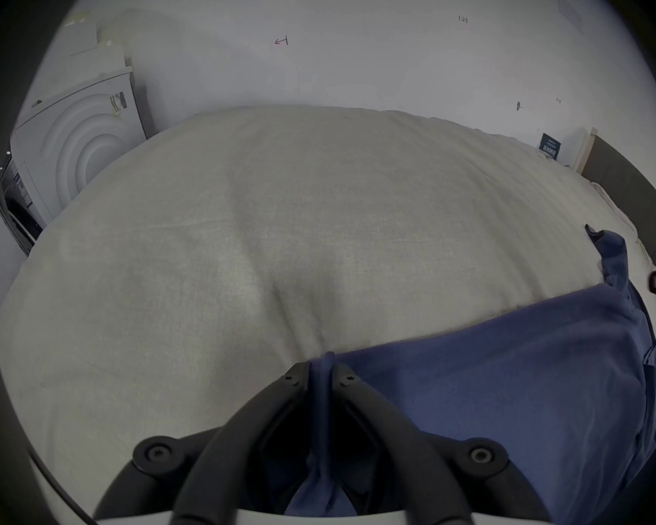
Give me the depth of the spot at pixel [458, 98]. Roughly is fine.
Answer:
Close to 603 mm.
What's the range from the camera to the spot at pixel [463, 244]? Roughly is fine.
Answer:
159 mm, roughly.
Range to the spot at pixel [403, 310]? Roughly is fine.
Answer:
Looks like 121 mm.
